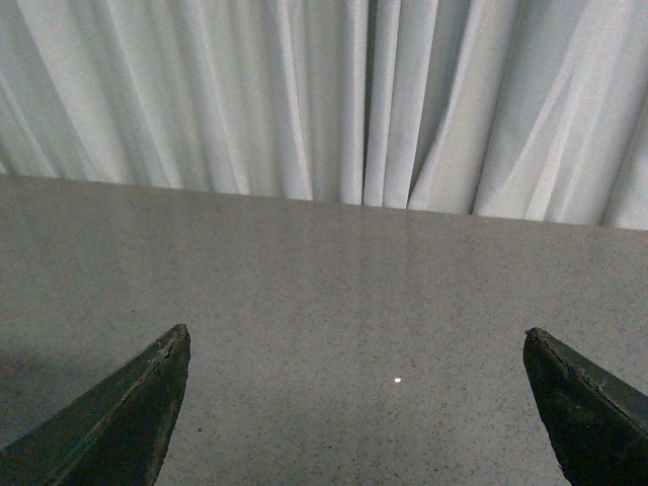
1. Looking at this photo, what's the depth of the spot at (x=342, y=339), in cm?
41.5 centimetres
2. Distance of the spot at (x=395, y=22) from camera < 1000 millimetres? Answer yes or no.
yes
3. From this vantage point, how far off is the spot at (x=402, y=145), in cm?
59.1 centimetres
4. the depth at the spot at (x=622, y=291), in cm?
46.7 centimetres
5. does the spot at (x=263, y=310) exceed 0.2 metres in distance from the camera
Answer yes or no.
yes
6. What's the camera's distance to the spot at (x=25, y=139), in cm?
79.5 centimetres
